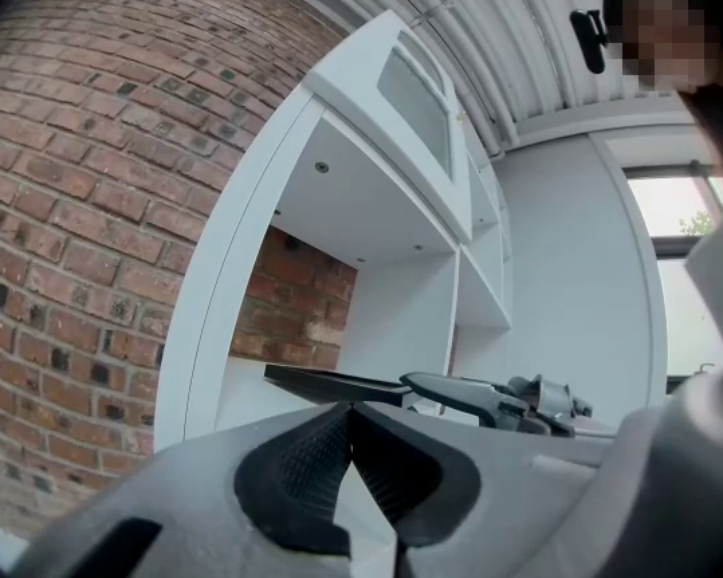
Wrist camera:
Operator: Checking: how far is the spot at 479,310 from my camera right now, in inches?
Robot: approximately 24.7 in
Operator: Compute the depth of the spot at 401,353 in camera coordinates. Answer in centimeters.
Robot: approximately 31.0 cm
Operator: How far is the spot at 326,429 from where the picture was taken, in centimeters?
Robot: approximately 7.4 cm
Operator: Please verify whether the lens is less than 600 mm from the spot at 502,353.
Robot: no
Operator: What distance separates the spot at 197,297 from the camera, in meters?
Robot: approximately 0.081 m
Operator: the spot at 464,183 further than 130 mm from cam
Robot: yes
